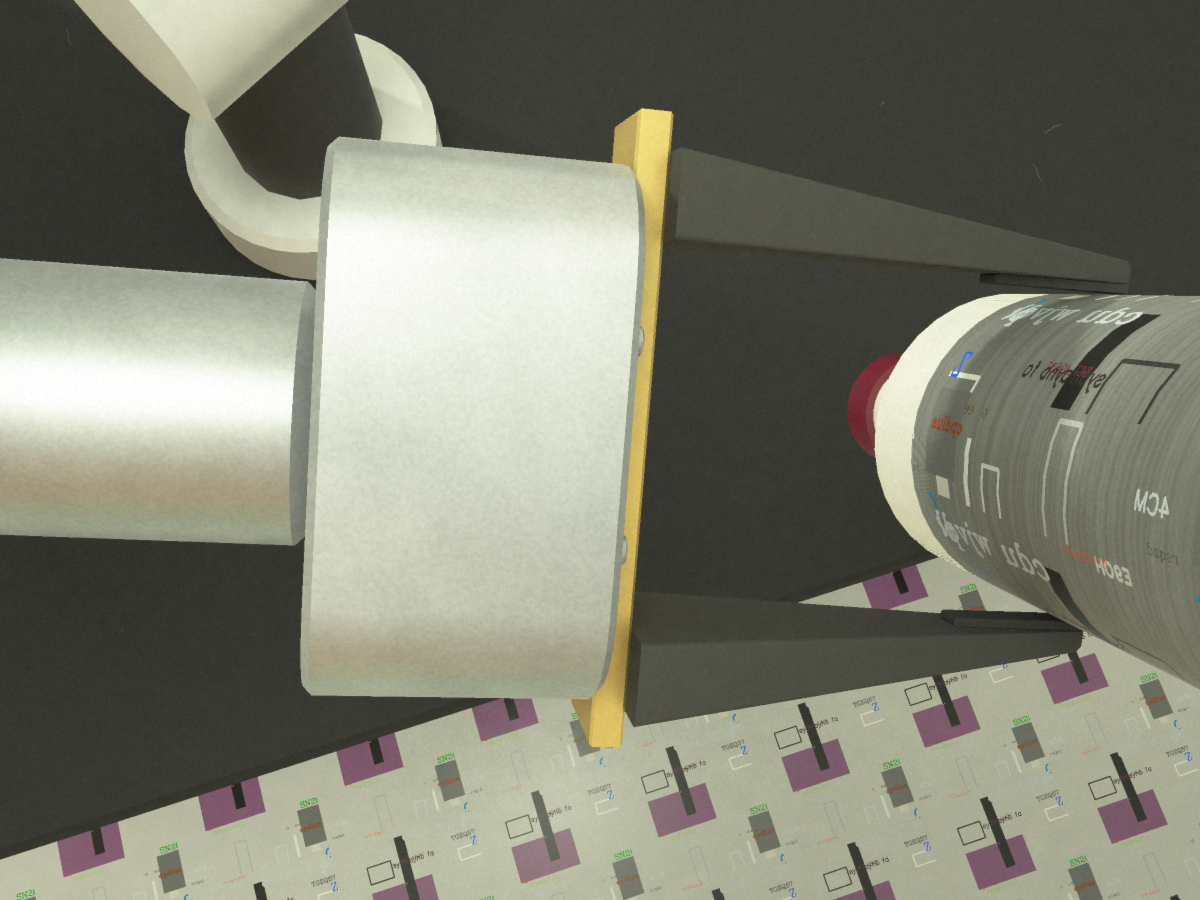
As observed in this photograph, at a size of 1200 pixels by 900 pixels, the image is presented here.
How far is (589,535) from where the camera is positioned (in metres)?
0.183

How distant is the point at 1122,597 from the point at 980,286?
35.4 cm

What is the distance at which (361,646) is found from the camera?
18.1 cm

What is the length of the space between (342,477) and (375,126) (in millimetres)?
331

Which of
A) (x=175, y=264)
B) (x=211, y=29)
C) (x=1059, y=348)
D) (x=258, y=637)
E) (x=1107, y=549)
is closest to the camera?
(x=1107, y=549)

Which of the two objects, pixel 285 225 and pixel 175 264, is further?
pixel 175 264

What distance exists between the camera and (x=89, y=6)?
0.376m

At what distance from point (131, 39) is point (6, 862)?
1173mm

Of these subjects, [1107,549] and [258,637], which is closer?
[1107,549]

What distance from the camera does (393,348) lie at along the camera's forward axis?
17.4 cm

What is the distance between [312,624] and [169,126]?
16.31 inches

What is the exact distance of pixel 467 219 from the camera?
0.175 meters

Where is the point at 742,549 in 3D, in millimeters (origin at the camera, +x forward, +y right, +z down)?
(475, 58, 40)

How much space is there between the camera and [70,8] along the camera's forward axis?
541 millimetres

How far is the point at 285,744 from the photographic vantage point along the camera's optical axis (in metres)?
0.454

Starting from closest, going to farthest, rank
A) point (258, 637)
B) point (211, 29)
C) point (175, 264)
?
point (211, 29)
point (258, 637)
point (175, 264)

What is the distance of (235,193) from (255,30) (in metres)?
0.133

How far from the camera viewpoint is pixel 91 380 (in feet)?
0.568

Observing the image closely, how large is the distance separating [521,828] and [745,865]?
9.66 inches

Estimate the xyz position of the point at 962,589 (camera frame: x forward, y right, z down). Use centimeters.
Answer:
(134.8, 41.6, 16.0)

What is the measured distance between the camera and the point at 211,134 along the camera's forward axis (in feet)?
1.591

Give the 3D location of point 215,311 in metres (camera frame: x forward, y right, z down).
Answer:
(0.181, -0.059, -0.021)
